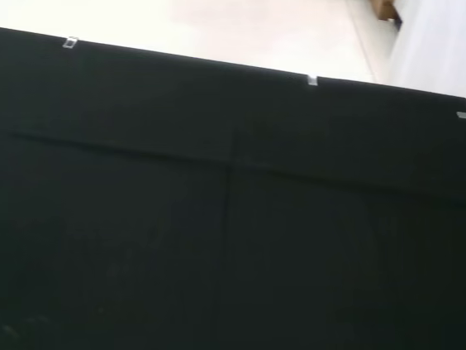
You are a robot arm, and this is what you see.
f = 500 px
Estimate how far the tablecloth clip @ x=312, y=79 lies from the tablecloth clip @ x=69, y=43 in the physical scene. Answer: The actual distance between the tablecloth clip @ x=69, y=43 and the tablecloth clip @ x=312, y=79 is close to 19.6 inches.
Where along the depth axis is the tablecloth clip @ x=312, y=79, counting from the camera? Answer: Along the camera's viewing axis, the tablecloth clip @ x=312, y=79 is 40.9 inches out.
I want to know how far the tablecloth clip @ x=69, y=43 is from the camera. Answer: Along the camera's viewing axis, the tablecloth clip @ x=69, y=43 is 40.2 inches out.
